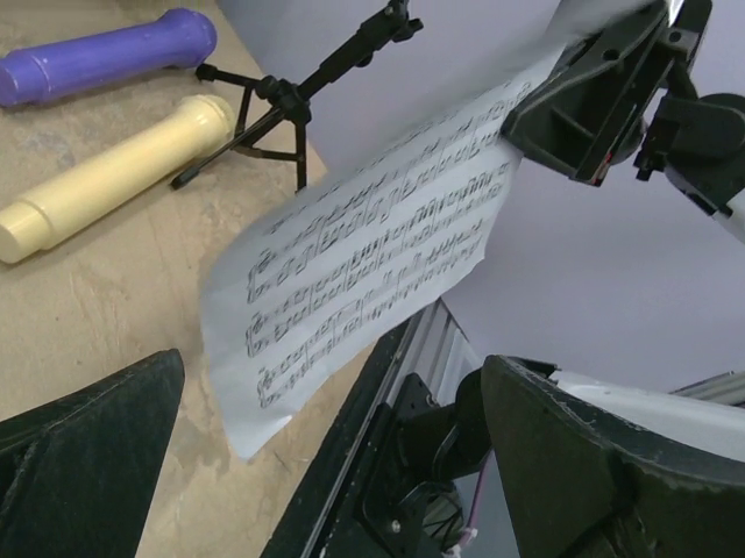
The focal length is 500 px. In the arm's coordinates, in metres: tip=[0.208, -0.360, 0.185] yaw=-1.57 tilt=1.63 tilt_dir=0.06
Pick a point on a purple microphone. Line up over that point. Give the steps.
Purple microphone: pixel (52, 70)
Going straight down, the gripper lands at: (50, 517)
Error right in the image ≈ -0.121 m
Error up in the image ≈ 0.221 m
Image right, in the arm's axes = (cos(yaw), sin(yaw)) = (cos(-1.57), sin(-1.57)) = (0.001, -1.000)
Image up, in the arm's axes = (-sin(yaw), cos(yaw)) = (1.000, 0.001)
Move = error right × image right + error up × image up = -0.121 × (0.001, -1.000) + 0.221 × (1.000, 0.001) = (0.221, 0.121) m
Target = tip + move = (0.208, -0.360) + (0.221, 0.121) = (0.429, -0.239) m
Length of the move = √(0.221² + 0.121²) = 0.252 m
Lined up already (within 0.02 m)? 0.252 ≥ 0.02, so no
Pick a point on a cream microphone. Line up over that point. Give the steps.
Cream microphone: pixel (70, 202)
Going straight down, the gripper lands at: (50, 517)
Error right in the image ≈ -0.070 m, ignoring height (the point only appears right of the landing spot because of the viewpoint)
Error up in the image ≈ 0.139 m
Image right, in the arm's axes = (cos(yaw), sin(yaw)) = (cos(-1.57), sin(-1.57)) = (0.001, -1.000)
Image up, in the arm's axes = (-sin(yaw), cos(yaw)) = (1.000, 0.001)
Move = error right × image right + error up × image up = -0.070 × (0.001, -1.000) + 0.139 × (1.000, 0.001) = (0.139, 0.070) m
Target = tip + move = (0.208, -0.360) + (0.139, 0.070) = (0.347, -0.290) m
Length of the move = √(0.139² + 0.070²) = 0.156 m
Lined up already (within 0.02 m)? 0.156 ≥ 0.02, so no
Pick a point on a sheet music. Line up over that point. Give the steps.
Sheet music: pixel (357, 252)
Going straight down, the gripper lands at: (50, 517)
Error right in the image ≈ 0.023 m
Error up in the image ≈ 0.079 m
Image right, in the arm's axes = (cos(yaw), sin(yaw)) = (cos(-1.57), sin(-1.57)) = (0.001, -1.000)
Image up, in the arm's axes = (-sin(yaw), cos(yaw)) = (1.000, 0.001)
Move = error right × image right + error up × image up = 0.023 × (0.001, -1.000) + 0.079 × (1.000, 0.001) = (0.079, -0.023) m
Target = tip + move = (0.208, -0.360) + (0.079, -0.023) = (0.287, -0.383) m
Length of the move = √(0.079² + (-0.023)²) = 0.082 m
Lined up already (within 0.02 m)? 0.082 ≥ 0.02, so no
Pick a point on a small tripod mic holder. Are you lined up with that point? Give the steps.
Small tripod mic holder: pixel (388, 28)
Going straight down, the gripper lands at: (50, 517)
Error right in the image ≈ 0.022 m
Error up in the image ≈ 0.319 m
Image right, in the arm's axes = (cos(yaw), sin(yaw)) = (cos(-1.57), sin(-1.57)) = (0.001, -1.000)
Image up, in the arm's axes = (-sin(yaw), cos(yaw)) = (1.000, 0.001)
Move = error right × image right + error up × image up = 0.022 × (0.001, -1.000) + 0.319 × (1.000, 0.001) = (0.319, -0.022) m
Target = tip + move = (0.208, -0.360) + (0.319, -0.022) = (0.527, -0.382) m
Length of the move = √(0.319² + (-0.022)²) = 0.320 m
Lined up (within 0.02 m)? 0.320 ≥ 0.02, so no
